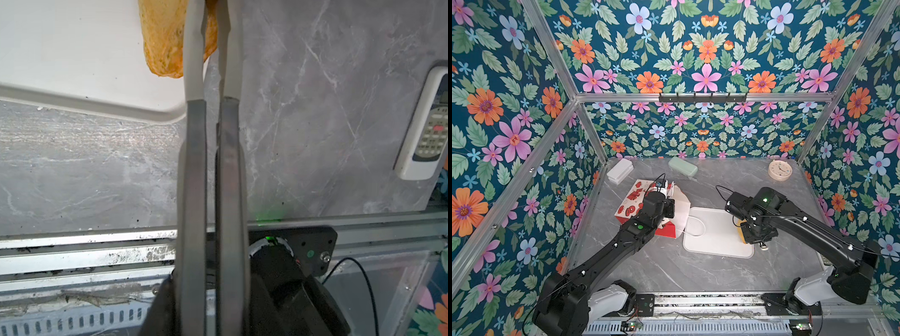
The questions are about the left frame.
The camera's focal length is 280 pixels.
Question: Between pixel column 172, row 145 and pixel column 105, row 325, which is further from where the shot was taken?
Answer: Pixel column 105, row 325

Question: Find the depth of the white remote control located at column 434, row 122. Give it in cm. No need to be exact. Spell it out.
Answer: Thirty-five centimetres

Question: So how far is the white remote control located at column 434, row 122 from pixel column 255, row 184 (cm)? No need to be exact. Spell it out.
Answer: Twenty-two centimetres

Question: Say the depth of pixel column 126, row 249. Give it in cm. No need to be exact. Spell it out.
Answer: Thirty-two centimetres

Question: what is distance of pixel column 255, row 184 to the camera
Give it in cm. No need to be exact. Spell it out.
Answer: Thirty-three centimetres

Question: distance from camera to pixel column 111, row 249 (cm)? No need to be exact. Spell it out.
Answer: Thirty-one centimetres

